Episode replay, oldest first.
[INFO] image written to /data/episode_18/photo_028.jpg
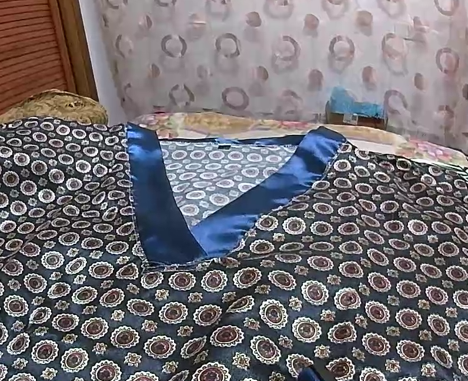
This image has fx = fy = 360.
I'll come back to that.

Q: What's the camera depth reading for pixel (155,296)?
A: 25.3 cm
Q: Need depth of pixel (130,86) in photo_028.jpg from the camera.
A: 219.5 cm
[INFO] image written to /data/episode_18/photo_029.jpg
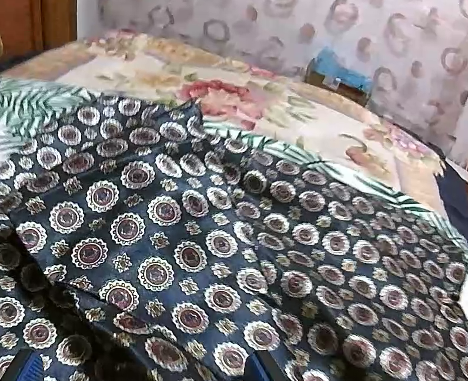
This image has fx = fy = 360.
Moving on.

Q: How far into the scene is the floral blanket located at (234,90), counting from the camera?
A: 106.2 cm
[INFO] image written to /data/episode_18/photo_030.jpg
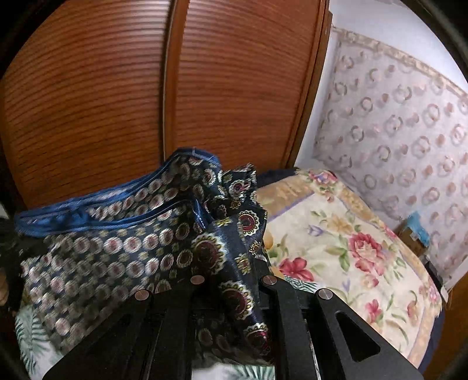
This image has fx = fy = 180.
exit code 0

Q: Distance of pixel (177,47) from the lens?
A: 27.2 cm
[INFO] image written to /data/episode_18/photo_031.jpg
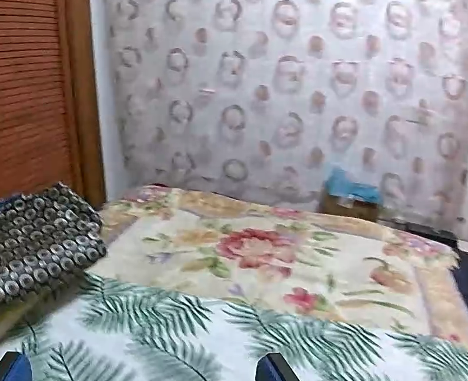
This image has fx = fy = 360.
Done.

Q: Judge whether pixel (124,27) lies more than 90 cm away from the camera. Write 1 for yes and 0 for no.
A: 1
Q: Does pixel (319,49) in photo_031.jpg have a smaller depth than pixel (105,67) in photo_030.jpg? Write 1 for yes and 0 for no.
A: 0
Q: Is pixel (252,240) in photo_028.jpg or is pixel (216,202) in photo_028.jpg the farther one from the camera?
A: pixel (216,202) in photo_028.jpg
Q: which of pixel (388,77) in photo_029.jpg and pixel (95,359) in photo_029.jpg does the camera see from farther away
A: pixel (388,77) in photo_029.jpg
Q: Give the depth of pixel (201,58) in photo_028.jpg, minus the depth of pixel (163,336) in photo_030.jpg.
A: 196.7 cm
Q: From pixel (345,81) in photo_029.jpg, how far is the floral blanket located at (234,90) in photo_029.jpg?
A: 83.6 cm
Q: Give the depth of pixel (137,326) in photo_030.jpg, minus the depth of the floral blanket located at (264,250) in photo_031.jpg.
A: -100.6 cm
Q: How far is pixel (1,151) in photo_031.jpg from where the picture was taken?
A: 94.4 cm
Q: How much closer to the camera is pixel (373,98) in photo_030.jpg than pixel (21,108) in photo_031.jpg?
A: 35.9 cm
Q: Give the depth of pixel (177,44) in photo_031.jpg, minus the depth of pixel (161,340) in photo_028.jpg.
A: 178.0 cm
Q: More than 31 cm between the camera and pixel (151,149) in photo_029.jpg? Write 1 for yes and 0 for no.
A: 0
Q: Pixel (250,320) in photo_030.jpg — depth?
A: 6.4 cm
